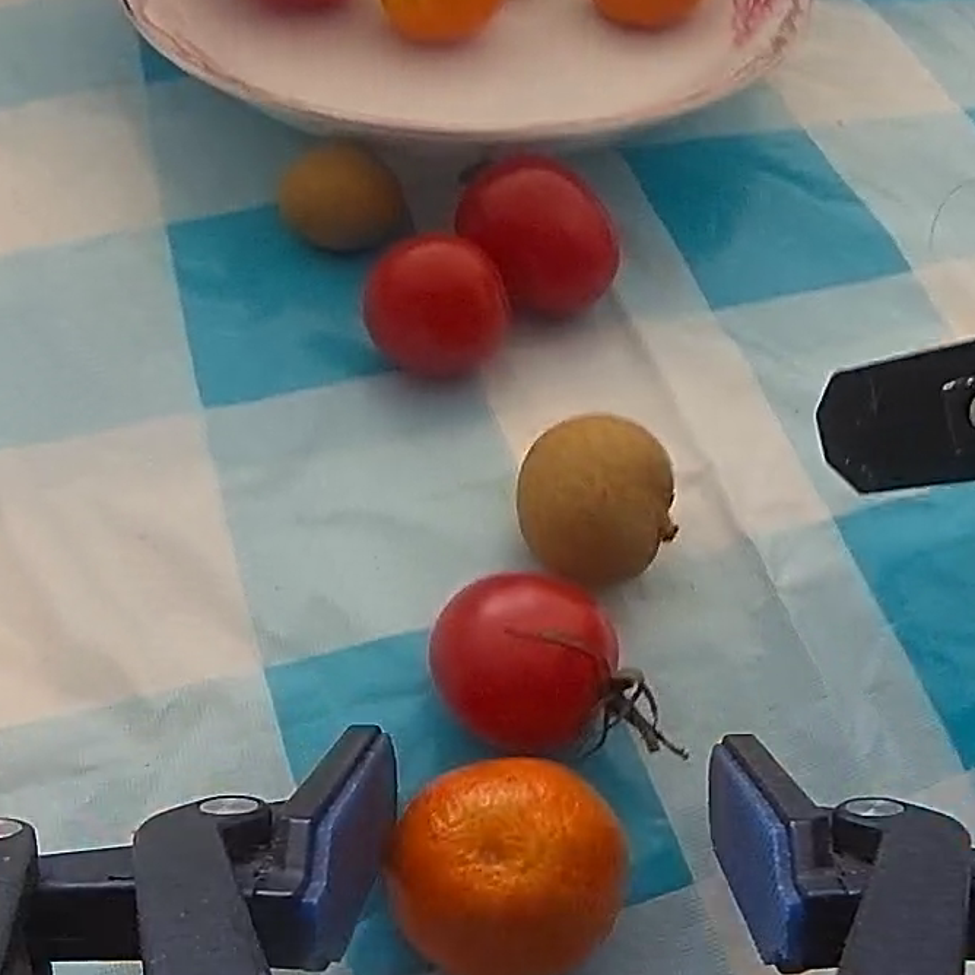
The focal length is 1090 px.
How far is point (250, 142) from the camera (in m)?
0.249
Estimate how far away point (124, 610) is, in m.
0.178
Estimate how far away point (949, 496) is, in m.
0.216
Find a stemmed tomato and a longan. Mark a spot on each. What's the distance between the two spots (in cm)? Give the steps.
Stemmed tomato: pixel (526, 660), depth ~ 16.2 cm
Longan: pixel (343, 196), depth ~ 22.1 cm
Difference across the image ~ 9.7 cm
Depth difference = 22.1 - 16.2 = 5.9 cm
Total distance = sqrt(difference across the image**2 + depth difference**2) = sqrt(9.7**2 + 5.9**2) = 11.4 cm
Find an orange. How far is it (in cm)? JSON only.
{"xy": [508, 872], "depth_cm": 13.8}
